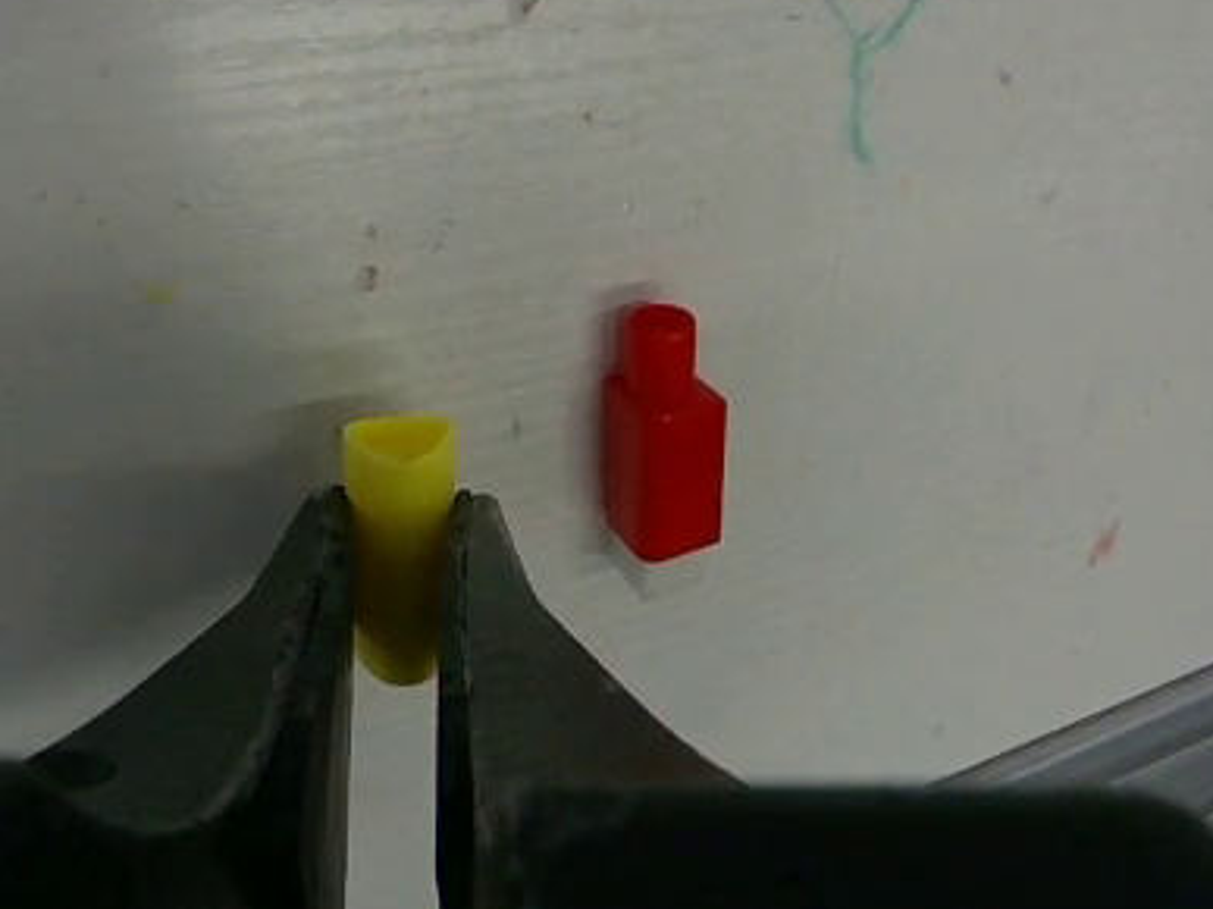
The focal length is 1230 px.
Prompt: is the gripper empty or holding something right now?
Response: it's holding a small yellow hollow piece.

Prompt: How much does the thing at pixel column 666, row 437 measure along its longest side?
Response: I'd guess 3.6 cm.

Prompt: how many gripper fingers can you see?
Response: there are two gripper fingers.

Prompt: Give me the width of the thing at pixel column 666, row 437, please.
Response: I'd put it at 1.6 cm.

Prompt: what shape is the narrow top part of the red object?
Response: a short round cylinder

